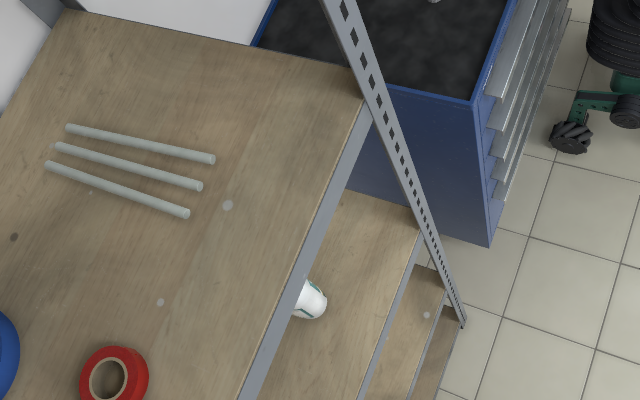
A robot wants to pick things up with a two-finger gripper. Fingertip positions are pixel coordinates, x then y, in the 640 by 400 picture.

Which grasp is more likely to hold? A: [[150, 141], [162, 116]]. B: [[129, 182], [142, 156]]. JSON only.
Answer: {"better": "B", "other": "misses"}

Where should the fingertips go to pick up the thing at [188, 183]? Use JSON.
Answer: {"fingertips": [[116, 177], [128, 154]]}

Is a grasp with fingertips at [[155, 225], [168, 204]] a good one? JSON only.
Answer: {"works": false, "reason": "off_balance"}

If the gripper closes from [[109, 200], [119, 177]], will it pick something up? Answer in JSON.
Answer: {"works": true}

